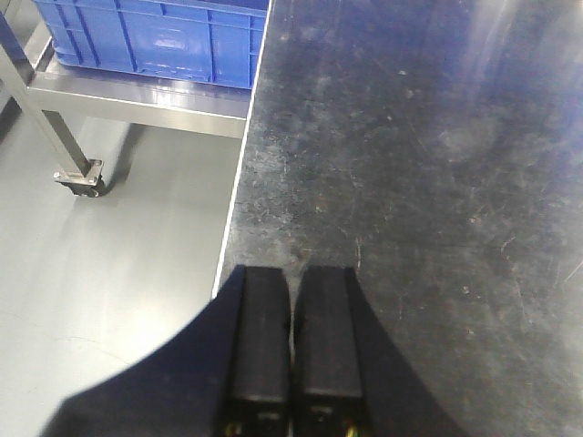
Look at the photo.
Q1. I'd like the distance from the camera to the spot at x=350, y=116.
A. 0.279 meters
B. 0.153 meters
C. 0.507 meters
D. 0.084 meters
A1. A

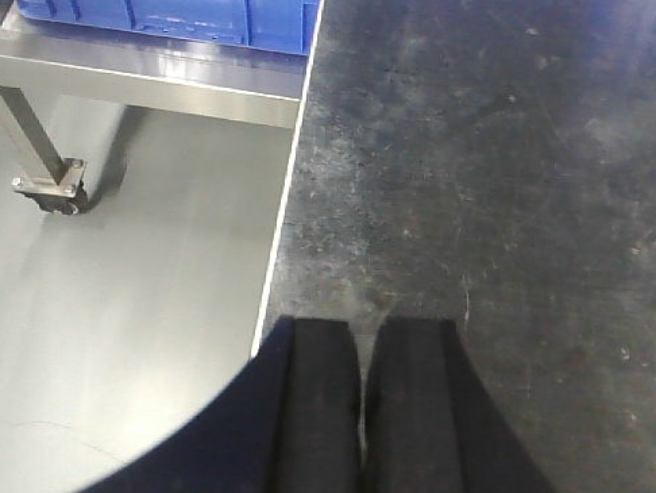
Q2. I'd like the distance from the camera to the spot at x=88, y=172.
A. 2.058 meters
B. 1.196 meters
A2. B

